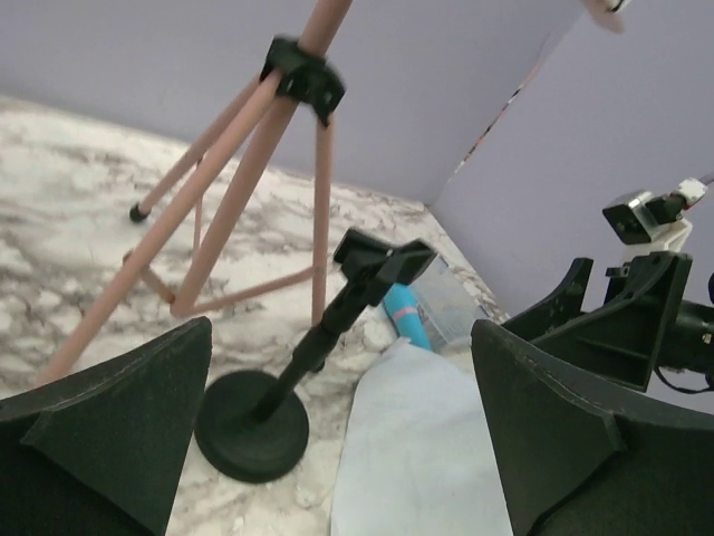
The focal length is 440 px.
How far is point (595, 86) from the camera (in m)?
0.83
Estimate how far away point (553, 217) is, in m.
0.88
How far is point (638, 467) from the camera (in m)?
0.06
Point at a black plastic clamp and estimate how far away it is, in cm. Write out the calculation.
Pixel: (310, 83)
Opposite edges: (268, 55), (339, 101)
Apparent size = √((339 - 268)² + (101 - 55)²) = 85 px
Real size ≈ 5.3 cm
Depth = focal length · real size / apparent size = 440 · 5.3 / 85 = 27.4 cm
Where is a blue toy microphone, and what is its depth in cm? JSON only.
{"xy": [399, 302], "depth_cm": 64.2}
